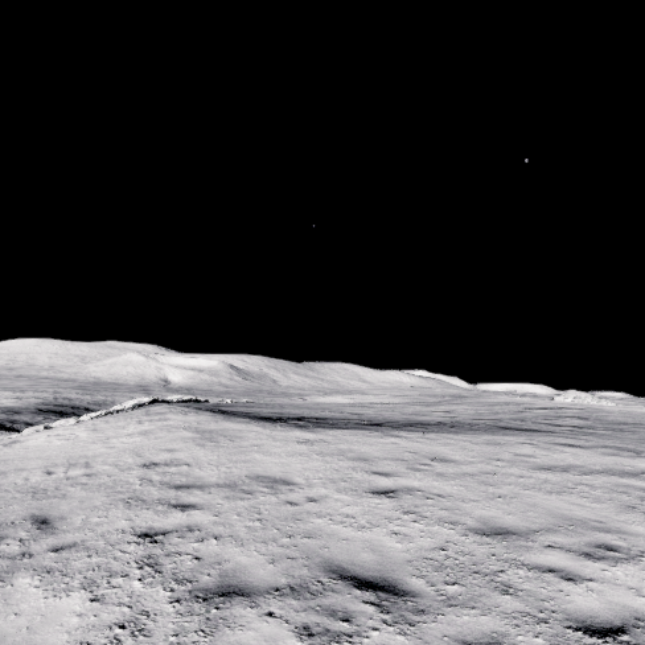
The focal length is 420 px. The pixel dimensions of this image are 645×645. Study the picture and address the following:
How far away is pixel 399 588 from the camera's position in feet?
15.6

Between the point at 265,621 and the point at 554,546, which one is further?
the point at 554,546

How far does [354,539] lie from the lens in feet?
19.8

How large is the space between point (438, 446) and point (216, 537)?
23.7 feet

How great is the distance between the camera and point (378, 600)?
451cm

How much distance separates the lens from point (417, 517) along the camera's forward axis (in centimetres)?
678

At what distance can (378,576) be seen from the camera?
501 cm

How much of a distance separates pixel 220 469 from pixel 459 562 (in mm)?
5755

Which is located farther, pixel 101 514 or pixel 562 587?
pixel 101 514

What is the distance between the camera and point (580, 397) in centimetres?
2677

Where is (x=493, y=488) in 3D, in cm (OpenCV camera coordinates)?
(336, 335, 826)

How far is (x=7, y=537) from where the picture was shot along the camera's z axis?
6.31 meters

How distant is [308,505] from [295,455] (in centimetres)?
311

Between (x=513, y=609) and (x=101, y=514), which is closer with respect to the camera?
(x=513, y=609)

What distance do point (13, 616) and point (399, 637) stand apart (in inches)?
167

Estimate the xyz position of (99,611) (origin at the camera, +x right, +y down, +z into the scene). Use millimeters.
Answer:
(-2491, 3257, 4312)

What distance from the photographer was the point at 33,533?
21.1ft

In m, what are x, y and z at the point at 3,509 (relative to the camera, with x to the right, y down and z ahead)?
(-6.25, 3.71, 7.62)

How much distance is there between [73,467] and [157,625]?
7826mm

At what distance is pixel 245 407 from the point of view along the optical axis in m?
23.9

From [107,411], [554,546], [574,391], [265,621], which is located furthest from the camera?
[574,391]

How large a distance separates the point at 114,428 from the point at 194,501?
29.2 feet

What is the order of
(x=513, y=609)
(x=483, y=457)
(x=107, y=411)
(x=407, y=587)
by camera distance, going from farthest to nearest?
(x=107, y=411)
(x=483, y=457)
(x=407, y=587)
(x=513, y=609)
